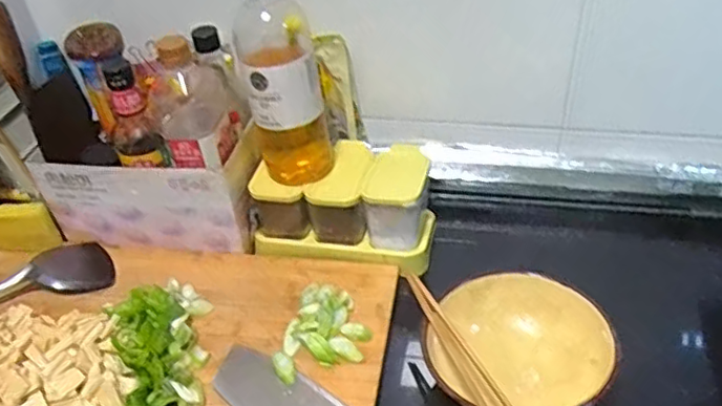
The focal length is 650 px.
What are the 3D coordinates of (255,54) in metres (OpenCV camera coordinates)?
(-0.111, -0.156, 0.706)

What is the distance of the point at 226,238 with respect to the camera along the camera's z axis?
30.85 inches

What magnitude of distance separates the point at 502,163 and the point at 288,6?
32.9 centimetres

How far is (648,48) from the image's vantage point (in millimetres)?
750

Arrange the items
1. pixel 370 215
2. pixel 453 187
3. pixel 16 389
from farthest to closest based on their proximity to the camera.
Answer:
pixel 453 187 → pixel 370 215 → pixel 16 389

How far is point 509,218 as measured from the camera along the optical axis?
0.863 m

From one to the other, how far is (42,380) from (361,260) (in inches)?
13.93

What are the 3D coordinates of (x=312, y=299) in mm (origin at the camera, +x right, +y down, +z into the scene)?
(-53, 105, 706)

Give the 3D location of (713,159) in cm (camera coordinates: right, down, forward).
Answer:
(42.4, -5.1, 78.9)

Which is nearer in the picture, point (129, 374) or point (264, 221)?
point (129, 374)

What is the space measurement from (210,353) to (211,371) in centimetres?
2.3

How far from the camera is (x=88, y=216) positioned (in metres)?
0.788

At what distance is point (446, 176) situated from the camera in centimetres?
85.3

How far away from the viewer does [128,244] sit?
2.650 ft

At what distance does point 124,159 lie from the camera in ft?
2.387

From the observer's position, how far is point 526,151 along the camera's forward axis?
82.6 centimetres

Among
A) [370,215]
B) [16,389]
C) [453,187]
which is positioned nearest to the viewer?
[16,389]

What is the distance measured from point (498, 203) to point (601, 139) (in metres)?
0.148

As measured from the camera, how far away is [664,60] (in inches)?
29.76

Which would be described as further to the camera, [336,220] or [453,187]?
[453,187]

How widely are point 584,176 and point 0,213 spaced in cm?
70.9

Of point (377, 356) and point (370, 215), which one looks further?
point (370, 215)

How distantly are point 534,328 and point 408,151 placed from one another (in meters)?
0.253
